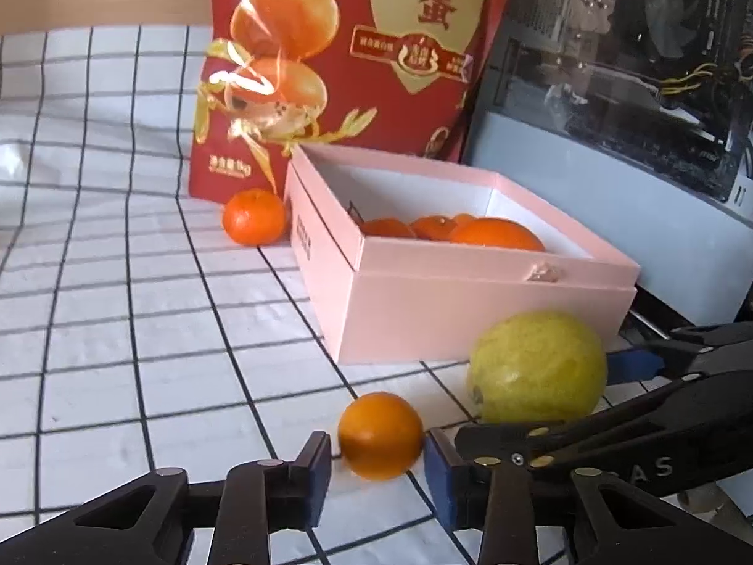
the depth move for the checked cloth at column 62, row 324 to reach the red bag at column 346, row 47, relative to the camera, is farther
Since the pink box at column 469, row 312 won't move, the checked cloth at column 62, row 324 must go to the right in the image to meet it.
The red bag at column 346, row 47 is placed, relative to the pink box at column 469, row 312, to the left in this shot.
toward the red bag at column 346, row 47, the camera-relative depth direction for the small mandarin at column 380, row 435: farther
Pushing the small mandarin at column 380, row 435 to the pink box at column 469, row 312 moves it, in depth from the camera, farther
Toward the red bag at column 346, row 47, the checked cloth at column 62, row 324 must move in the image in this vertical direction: up.
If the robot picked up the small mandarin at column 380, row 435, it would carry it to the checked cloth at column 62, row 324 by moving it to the left in the frame.
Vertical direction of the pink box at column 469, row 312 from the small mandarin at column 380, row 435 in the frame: up
